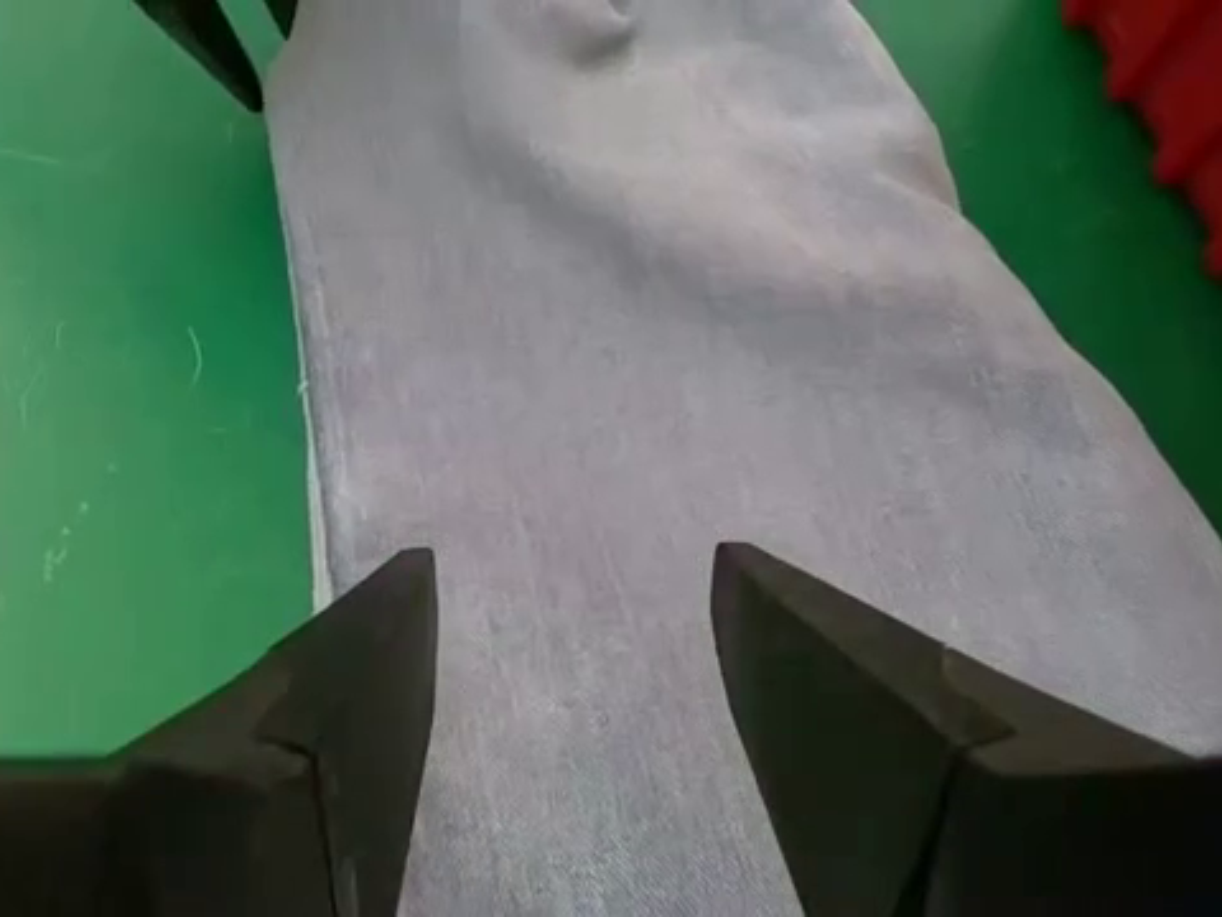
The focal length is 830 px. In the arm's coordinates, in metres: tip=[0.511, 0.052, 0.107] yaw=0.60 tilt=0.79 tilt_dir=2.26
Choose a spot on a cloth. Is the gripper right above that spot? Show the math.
Cloth: pixel (681, 340)
Where the gripper would land: (567, 704)
Offset right in the picture ≈ 0.033 m
Offset up in the picture ≈ 0.095 m
Picture right, in the arm's axes = (cos(yaw), sin(yaw)) = (cos(0.60), sin(0.60)) = (0.825, 0.565)
Picture up, in the arm's axes = (-sin(yaw), cos(yaw)) = (-0.565, 0.825)
Move = offset right · picture right + offset up · picture up = 0.033 · (0.825, 0.565) + 0.095 · (-0.565, 0.825) = (-0.026, 0.097) m
Target = tip + move = (0.511, 0.052) + (-0.026, 0.097) = (0.485, 0.149) m
Distance to move = √((-0.026)² + 0.097²) = 0.100 m
Lined up (within 0.02 m)? 0.100 ≥ 0.02, so no
